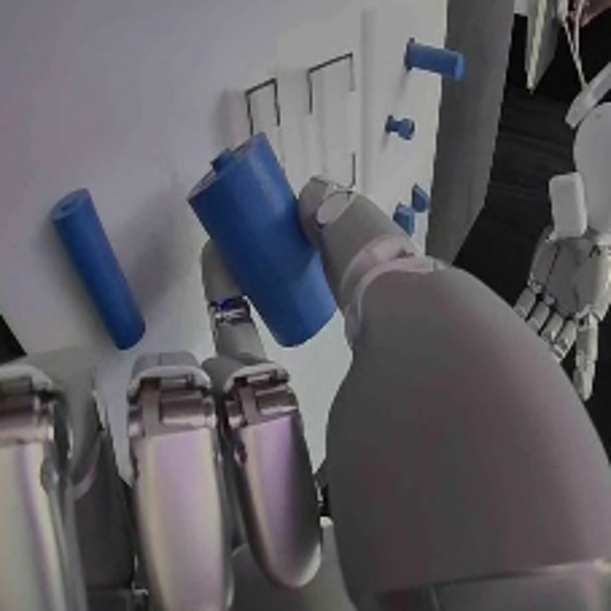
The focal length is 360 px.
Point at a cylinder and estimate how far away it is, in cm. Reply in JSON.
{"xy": [74, 216], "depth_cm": 9.4}
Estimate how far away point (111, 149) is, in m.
0.111
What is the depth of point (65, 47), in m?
0.085
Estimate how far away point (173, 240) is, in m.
0.147
